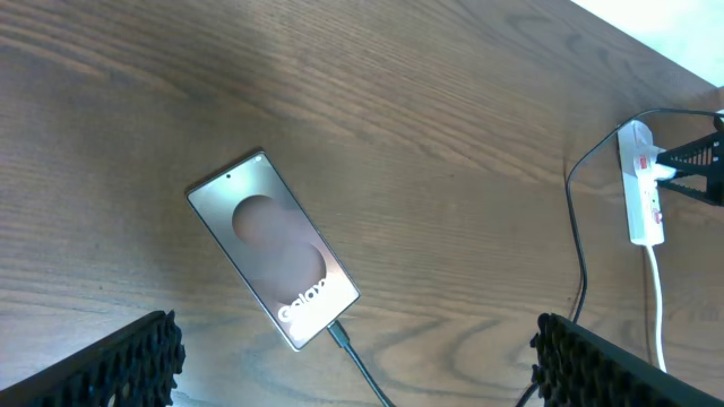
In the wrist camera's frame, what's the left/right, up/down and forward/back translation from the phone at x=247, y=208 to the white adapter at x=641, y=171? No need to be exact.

539 mm right, 56 mm up, 255 mm forward

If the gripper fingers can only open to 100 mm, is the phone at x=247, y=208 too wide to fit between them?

No

